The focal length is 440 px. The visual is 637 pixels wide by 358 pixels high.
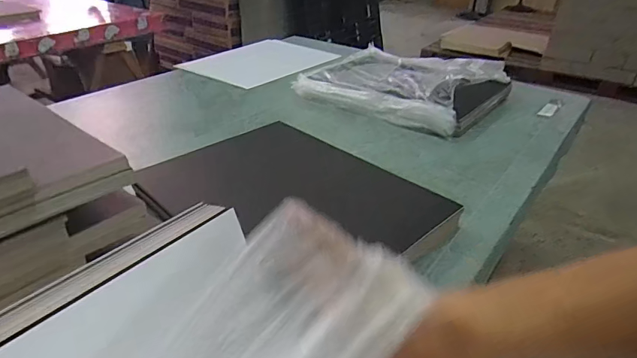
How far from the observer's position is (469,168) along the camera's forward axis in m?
0.986

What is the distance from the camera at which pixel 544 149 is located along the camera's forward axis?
1.061 metres

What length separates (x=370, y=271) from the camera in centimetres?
24.6

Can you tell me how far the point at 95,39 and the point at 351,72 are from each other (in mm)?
1568

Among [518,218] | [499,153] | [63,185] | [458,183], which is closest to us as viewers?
[63,185]

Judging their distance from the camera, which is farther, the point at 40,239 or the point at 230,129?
the point at 230,129

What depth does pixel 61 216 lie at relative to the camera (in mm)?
502

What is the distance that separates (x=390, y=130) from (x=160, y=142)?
23.02 inches

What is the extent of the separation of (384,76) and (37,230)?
1.091m

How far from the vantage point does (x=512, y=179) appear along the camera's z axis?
0.936 meters

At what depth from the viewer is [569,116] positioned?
4.126 feet

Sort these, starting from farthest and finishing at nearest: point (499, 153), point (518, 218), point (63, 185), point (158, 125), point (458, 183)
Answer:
point (158, 125) → point (499, 153) → point (458, 183) → point (518, 218) → point (63, 185)

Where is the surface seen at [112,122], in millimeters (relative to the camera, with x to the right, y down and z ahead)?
(-570, -157, 1206)

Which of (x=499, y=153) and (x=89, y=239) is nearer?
(x=89, y=239)

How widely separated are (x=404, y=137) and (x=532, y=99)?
0.523 meters

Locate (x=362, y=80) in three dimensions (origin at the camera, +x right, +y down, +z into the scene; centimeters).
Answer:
(13.6, -30.6, 135.2)

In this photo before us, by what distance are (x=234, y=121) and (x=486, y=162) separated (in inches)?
26.09

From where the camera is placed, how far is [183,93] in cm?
139.7

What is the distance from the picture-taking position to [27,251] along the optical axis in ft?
1.598

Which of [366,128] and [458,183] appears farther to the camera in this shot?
[366,128]

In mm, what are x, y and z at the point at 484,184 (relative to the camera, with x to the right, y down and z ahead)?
(352, 12, 928)

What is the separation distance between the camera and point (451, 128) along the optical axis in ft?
3.606

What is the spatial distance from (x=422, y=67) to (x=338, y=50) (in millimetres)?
510
